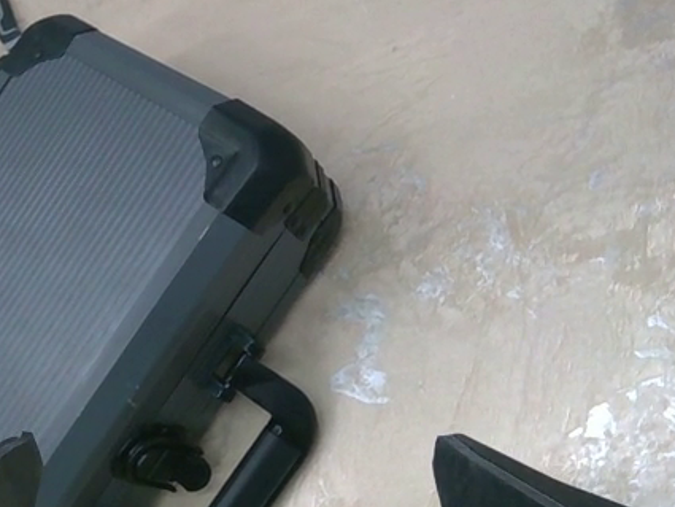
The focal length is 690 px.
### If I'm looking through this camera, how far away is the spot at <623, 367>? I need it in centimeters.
~33.1 centimeters.

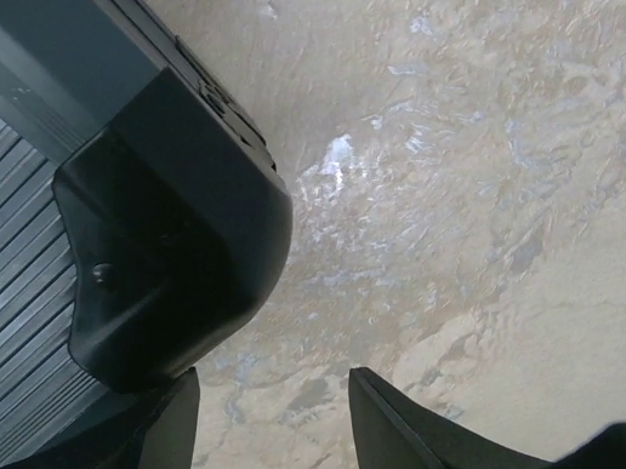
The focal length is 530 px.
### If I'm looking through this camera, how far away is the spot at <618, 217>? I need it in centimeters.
~23.4 centimeters.

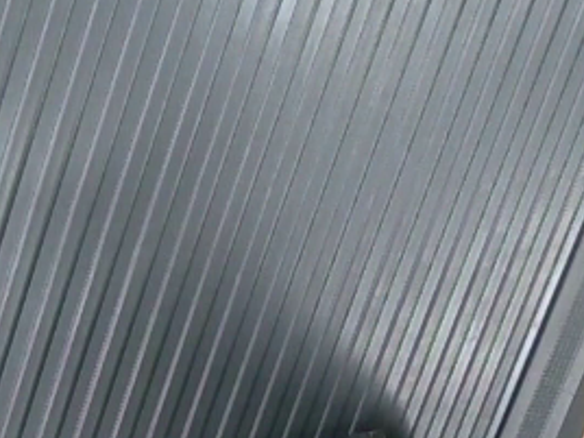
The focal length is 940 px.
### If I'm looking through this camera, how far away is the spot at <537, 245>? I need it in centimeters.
~14.6 centimeters.

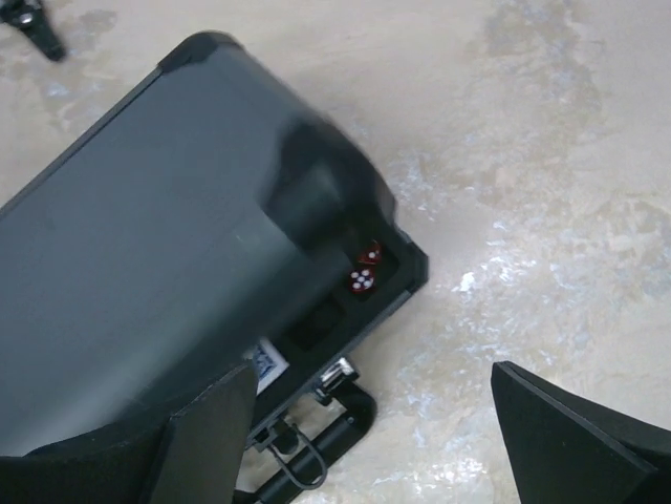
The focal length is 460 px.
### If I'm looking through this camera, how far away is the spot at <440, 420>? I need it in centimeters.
~34.7 centimeters.

